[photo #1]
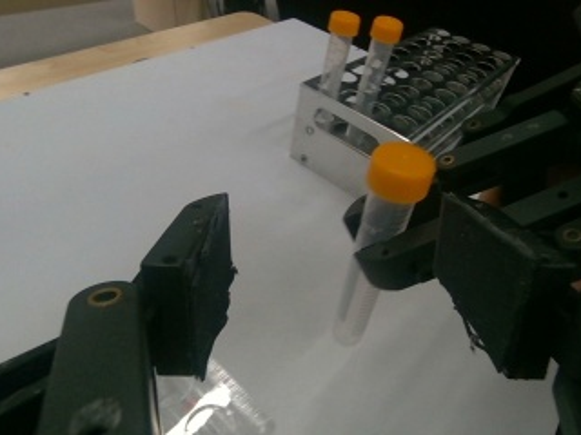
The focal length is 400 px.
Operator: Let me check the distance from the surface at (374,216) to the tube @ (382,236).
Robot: approx. 10 mm
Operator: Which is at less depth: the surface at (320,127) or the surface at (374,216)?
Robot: the surface at (374,216)
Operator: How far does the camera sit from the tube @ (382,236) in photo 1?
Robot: approx. 143 mm
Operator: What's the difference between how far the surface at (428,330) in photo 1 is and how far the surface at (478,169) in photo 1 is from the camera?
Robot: approx. 101 mm
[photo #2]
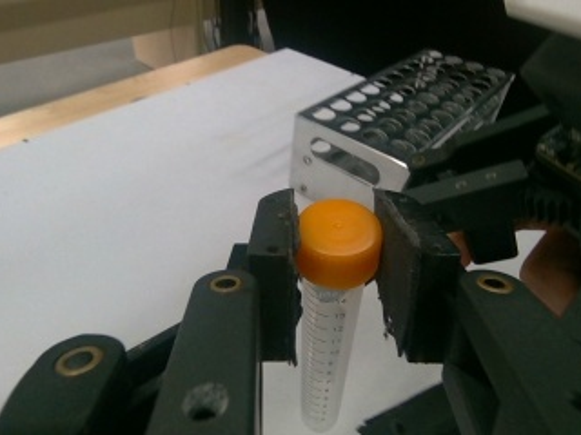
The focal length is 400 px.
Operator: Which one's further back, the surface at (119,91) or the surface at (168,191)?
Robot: the surface at (119,91)
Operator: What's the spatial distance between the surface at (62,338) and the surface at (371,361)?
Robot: approx. 188 mm
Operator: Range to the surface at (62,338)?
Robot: approx. 238 mm
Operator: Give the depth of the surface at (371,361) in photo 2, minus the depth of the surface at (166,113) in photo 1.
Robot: -149 mm
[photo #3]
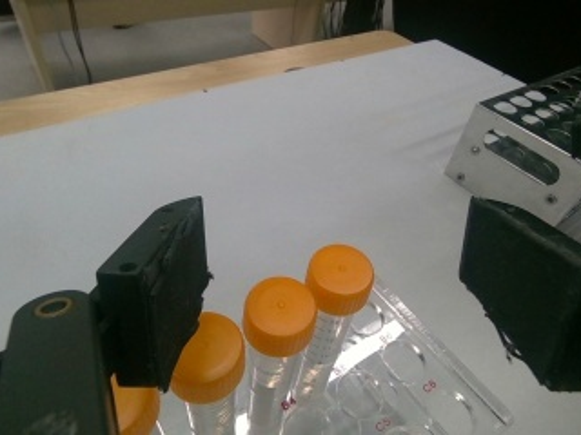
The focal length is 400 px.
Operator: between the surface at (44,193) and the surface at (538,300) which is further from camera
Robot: the surface at (44,193)
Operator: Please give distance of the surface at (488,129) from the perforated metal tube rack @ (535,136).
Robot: approx. 35 mm
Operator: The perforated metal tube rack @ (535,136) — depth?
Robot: approx. 290 mm
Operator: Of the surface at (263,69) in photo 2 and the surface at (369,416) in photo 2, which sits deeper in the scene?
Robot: the surface at (263,69) in photo 2
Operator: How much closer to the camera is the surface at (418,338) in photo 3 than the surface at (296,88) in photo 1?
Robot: 295 mm
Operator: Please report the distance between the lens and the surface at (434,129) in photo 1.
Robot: approx. 303 mm
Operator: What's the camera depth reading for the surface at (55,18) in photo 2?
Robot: approx. 1361 mm
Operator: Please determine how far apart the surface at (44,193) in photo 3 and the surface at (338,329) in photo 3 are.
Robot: approx. 269 mm
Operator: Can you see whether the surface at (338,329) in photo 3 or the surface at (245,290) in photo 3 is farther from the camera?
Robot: the surface at (245,290) in photo 3
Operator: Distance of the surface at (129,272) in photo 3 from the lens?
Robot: approx. 64 mm
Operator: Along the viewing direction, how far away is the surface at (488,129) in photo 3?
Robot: approx. 315 mm
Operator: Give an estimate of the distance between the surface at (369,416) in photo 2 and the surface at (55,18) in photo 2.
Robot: approx. 1638 mm
